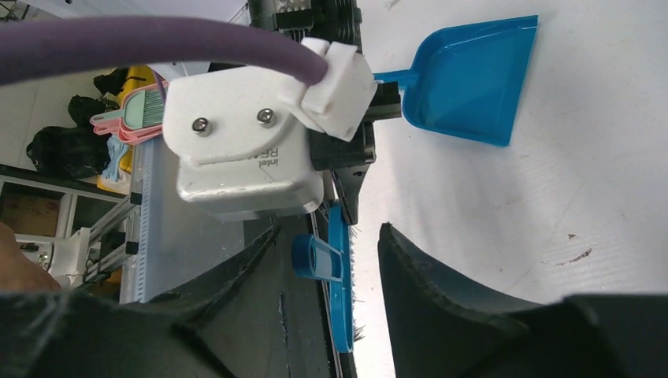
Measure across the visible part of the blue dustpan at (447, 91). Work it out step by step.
Physical size ≈ 11.7 cm
Opposite edges: (438, 132), (462, 25)
Size in the image = √((462 − 438)² + (132 − 25)²) = 110 px
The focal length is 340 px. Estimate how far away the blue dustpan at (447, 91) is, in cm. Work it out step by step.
Distance = focal length × physical size ÷ size in the image = 340 × 11.7 ÷ 110 = 36.2 cm
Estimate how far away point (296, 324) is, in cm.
42.0
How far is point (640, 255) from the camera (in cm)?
23.6
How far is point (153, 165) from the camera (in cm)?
82.0
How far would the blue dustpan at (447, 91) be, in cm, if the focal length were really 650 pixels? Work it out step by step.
Distance = focal length × physical size ÷ size in the image = 650 × 11.7 ÷ 110 = 69.1 cm
